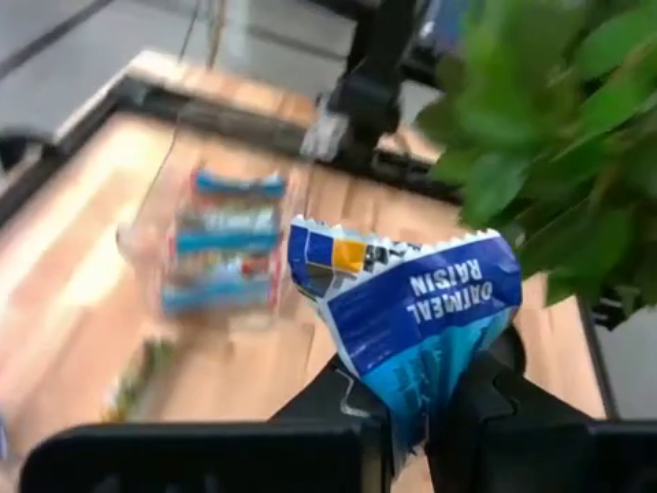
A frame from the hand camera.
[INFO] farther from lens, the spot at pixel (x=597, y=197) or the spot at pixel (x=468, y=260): The spot at pixel (x=597, y=197)
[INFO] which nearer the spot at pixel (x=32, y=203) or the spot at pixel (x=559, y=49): The spot at pixel (x=559, y=49)
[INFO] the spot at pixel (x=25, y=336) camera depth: 43.9 centimetres
